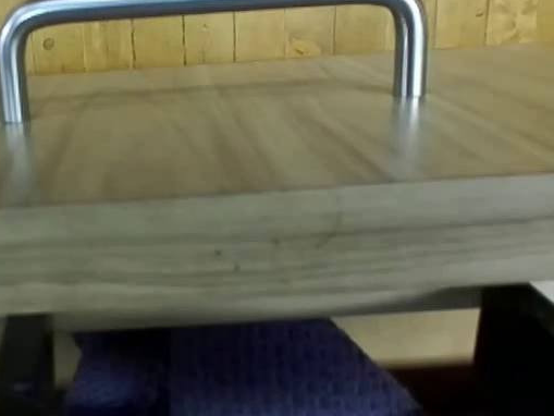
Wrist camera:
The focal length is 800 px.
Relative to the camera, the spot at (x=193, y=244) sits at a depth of 5.6 in.
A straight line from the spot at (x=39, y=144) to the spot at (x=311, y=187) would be 2.7 in long.
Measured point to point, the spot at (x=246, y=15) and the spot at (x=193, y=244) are 33.2 in apart.
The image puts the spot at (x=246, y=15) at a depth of 37.6 in.
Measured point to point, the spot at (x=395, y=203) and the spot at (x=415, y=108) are 2.7 in apart.
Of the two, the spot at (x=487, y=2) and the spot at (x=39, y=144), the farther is the spot at (x=487, y=2).
